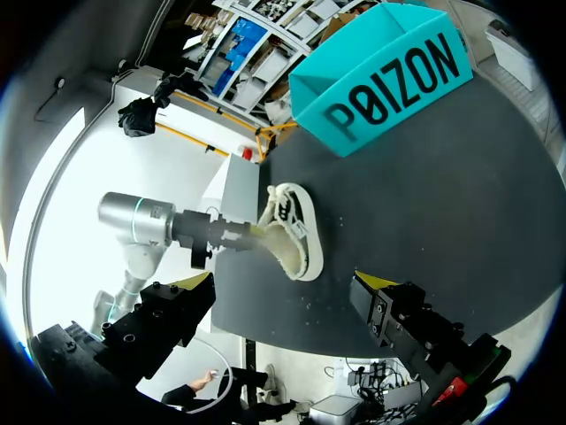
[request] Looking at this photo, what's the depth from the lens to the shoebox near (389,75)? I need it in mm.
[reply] 216 mm
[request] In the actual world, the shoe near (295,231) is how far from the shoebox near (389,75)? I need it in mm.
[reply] 350 mm
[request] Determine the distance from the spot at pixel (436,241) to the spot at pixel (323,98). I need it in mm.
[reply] 293 mm
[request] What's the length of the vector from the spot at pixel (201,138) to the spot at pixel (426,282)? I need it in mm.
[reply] 2643 mm
